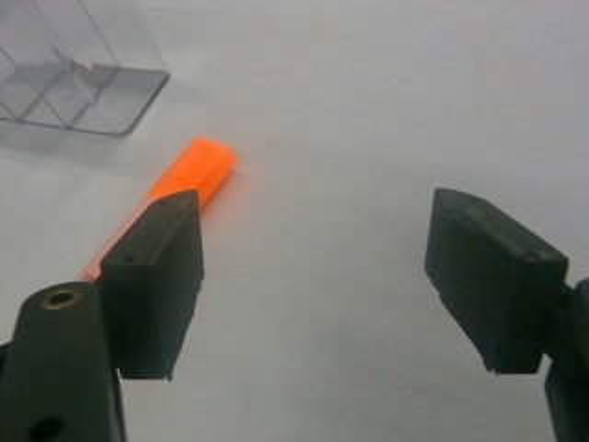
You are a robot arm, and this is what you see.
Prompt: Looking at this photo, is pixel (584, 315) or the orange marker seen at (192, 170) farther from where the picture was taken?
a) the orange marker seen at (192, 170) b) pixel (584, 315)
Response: a)

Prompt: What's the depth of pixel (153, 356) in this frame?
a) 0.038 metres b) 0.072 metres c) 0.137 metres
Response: b)

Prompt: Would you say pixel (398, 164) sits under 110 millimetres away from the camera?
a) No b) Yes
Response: a)

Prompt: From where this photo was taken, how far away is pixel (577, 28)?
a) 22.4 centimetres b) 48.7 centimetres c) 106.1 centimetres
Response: a)

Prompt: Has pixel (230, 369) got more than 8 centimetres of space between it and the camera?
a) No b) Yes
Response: b)

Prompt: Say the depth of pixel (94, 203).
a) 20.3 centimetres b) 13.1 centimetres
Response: a)

